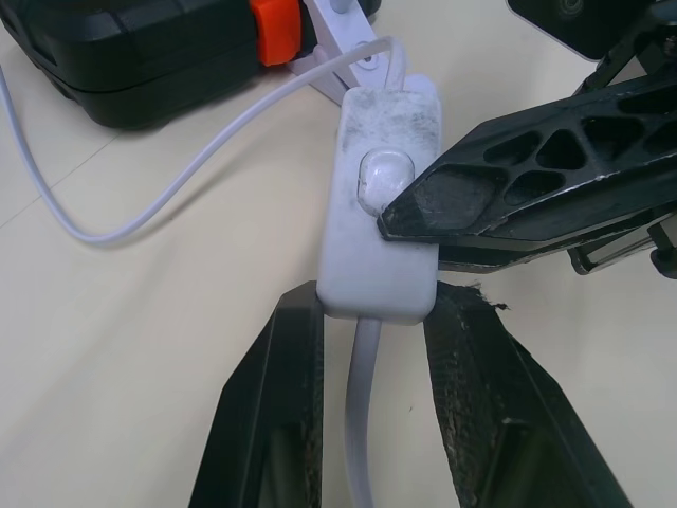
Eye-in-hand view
What is the distance between the camera and point (303, 362)?

About 67 mm.

Is the camera more than 50 mm away from the small white oblong plastic switch at pixel (362, 260)? Yes or no?

yes

how far away is point (111, 168) from the camera in this shot

245 mm or so.

